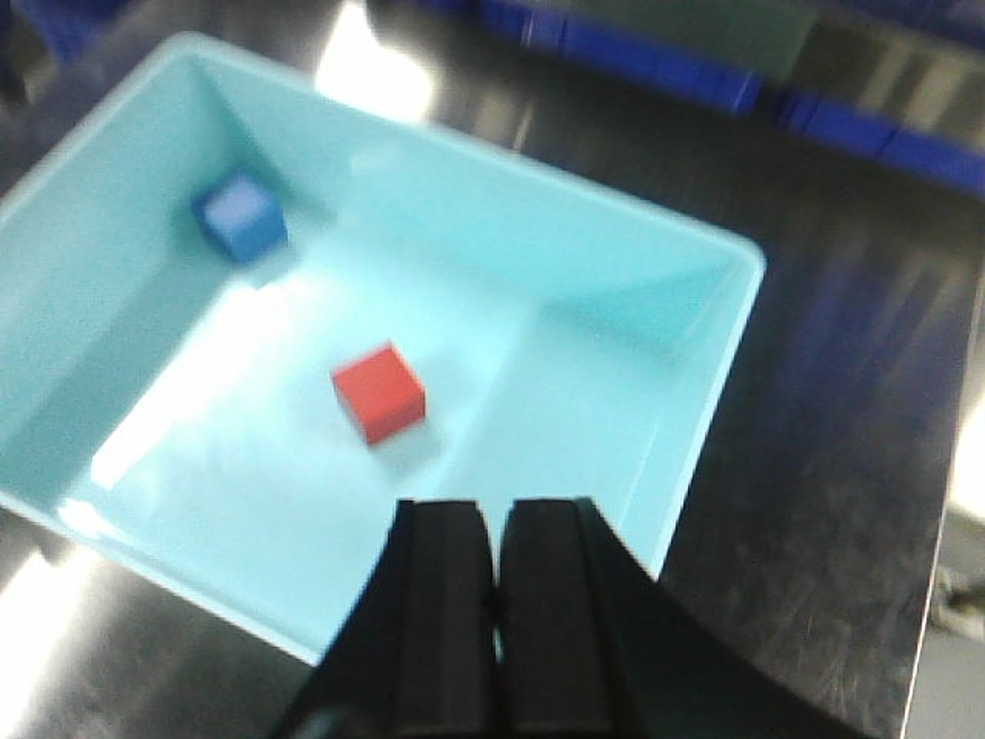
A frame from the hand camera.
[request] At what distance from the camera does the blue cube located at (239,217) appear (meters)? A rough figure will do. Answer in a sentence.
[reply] The depth of the blue cube located at (239,217) is 0.43 m.
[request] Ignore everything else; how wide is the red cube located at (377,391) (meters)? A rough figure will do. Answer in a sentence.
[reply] The width of the red cube located at (377,391) is 0.04 m.
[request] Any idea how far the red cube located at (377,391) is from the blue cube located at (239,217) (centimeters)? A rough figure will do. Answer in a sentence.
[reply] The Euclidean distance from the red cube located at (377,391) to the blue cube located at (239,217) measures 14 cm.
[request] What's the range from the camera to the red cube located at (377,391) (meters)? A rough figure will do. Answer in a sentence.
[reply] From the lens, the red cube located at (377,391) is about 0.38 m away.
